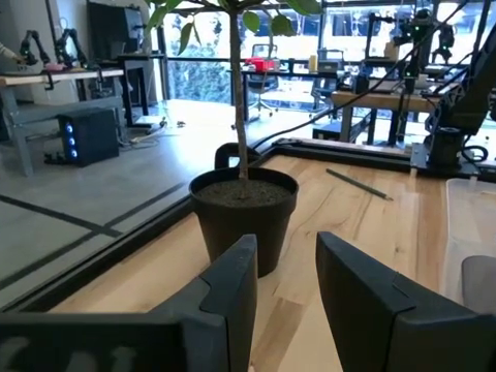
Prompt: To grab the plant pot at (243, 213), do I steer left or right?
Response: left

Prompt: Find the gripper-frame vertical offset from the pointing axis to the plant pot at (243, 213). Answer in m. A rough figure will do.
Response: 0.08 down

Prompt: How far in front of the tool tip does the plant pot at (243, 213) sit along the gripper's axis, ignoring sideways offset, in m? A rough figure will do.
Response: 0.20

